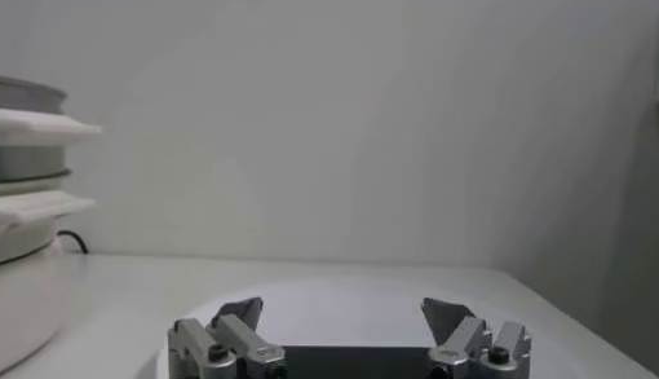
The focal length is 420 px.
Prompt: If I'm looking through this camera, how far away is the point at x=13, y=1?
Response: 24.2 inches

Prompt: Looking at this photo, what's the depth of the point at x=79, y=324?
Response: 16.1 inches

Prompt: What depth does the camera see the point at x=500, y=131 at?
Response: 25.3 inches

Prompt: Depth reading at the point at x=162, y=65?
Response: 24.5 inches

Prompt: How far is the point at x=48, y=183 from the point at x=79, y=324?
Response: 6.2 inches

